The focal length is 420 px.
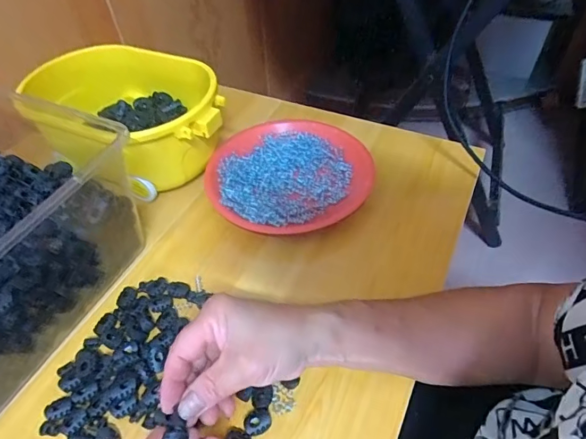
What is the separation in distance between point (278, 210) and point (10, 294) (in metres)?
0.26

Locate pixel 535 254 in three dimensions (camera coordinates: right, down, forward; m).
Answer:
(0.578, 0.084, 0.995)

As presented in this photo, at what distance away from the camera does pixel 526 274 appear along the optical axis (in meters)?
1.01

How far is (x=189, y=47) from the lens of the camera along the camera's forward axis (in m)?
0.93

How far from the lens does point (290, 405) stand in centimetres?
33.9

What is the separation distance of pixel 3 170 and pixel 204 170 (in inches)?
8.43

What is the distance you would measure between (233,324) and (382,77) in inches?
37.91

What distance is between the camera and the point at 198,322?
28.7 centimetres

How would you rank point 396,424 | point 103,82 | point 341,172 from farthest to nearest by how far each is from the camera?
point 103,82 > point 341,172 > point 396,424

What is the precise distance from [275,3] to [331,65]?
0.22 meters

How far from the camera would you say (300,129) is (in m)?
0.55

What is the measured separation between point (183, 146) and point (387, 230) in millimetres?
249

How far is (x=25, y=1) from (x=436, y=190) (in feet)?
1.97

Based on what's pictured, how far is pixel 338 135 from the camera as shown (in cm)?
54.2

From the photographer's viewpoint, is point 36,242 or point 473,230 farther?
point 473,230

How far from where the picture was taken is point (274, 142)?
1.759 feet

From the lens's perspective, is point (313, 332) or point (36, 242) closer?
point (313, 332)

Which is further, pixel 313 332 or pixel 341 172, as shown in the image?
pixel 341 172

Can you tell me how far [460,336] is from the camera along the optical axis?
31.9 centimetres

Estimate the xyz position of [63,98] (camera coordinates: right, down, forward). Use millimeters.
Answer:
(-327, -173, 595)

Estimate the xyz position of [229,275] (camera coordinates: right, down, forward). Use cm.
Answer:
(-6.5, 5.8, 43.0)

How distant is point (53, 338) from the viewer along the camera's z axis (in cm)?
37.9

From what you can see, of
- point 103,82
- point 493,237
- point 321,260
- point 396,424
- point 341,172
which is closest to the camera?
point 396,424
